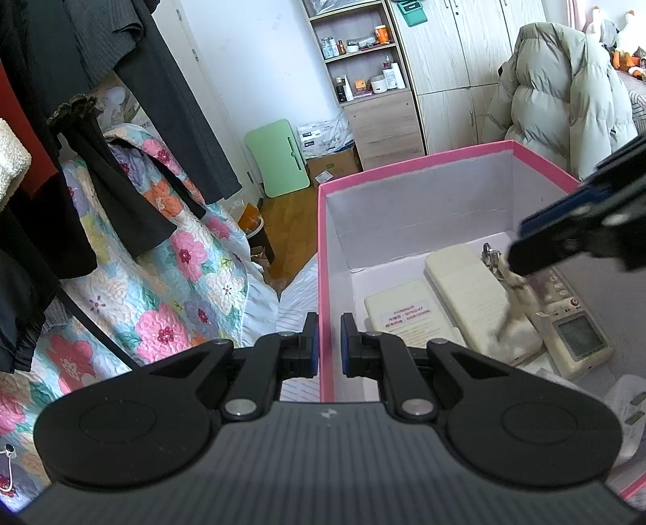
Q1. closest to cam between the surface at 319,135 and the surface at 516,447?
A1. surface at 516,447

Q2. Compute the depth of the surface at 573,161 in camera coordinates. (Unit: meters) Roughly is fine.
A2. 0.62

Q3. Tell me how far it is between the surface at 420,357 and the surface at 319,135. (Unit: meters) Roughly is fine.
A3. 2.07

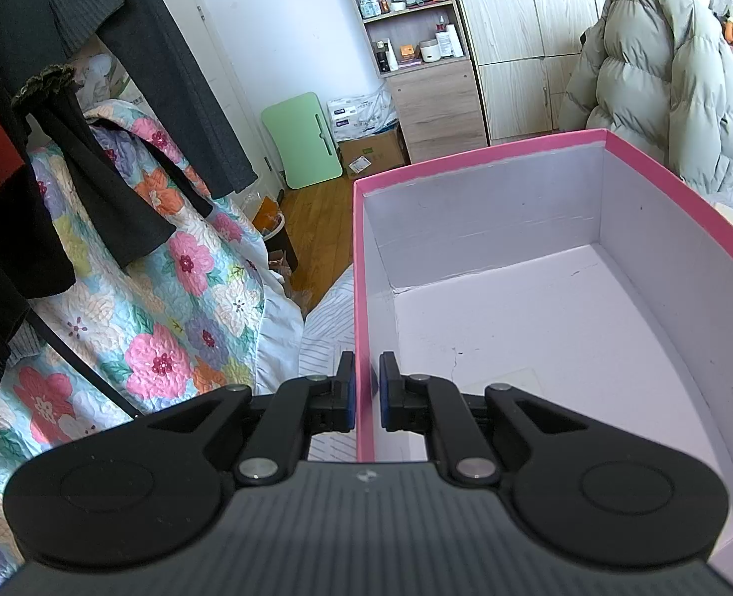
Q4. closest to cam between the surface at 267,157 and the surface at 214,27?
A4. surface at 214,27

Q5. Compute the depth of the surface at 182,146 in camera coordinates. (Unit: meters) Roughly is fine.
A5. 0.74

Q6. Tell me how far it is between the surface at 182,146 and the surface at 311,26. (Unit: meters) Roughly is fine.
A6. 1.47

